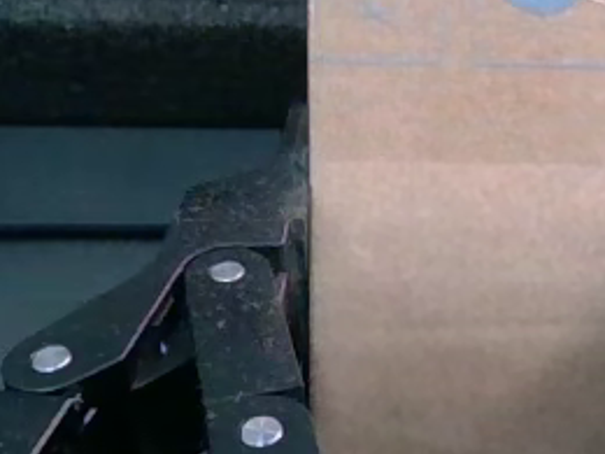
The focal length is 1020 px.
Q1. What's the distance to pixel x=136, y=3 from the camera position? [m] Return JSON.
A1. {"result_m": 0.352}

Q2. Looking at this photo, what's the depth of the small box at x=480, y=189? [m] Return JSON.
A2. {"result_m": 0.140}

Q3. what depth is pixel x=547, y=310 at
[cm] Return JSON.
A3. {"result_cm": 13.6}

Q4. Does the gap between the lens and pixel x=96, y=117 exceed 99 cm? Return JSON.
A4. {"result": false}

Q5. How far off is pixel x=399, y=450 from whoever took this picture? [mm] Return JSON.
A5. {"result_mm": 133}

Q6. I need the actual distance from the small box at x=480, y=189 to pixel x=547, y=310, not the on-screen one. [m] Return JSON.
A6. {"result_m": 0.019}

